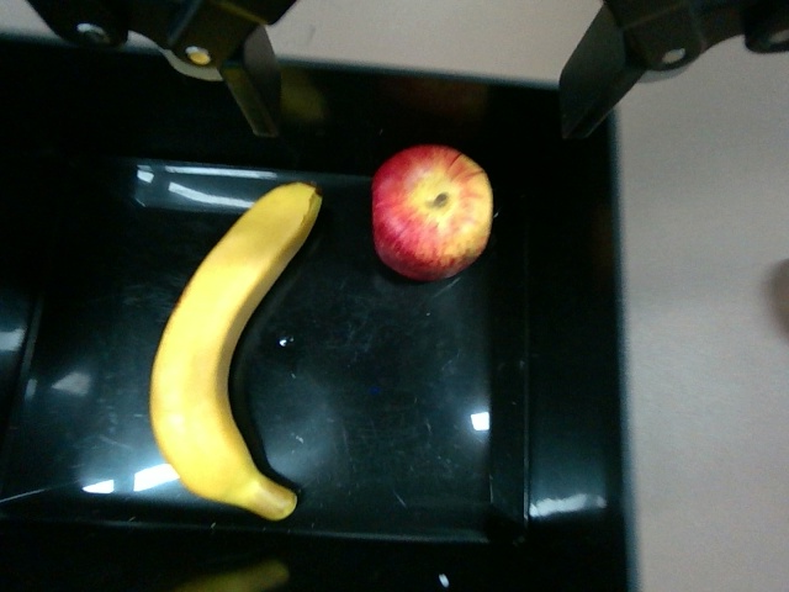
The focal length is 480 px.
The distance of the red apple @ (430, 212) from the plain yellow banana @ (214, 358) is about 13.6 cm.
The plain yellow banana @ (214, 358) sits 25.1 cm from the camera.
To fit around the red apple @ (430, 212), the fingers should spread 6.3 cm.
